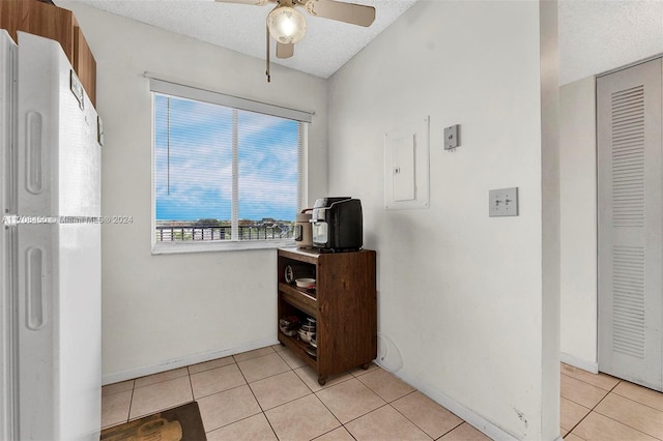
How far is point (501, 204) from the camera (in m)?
1.44
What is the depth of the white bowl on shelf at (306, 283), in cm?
228.3
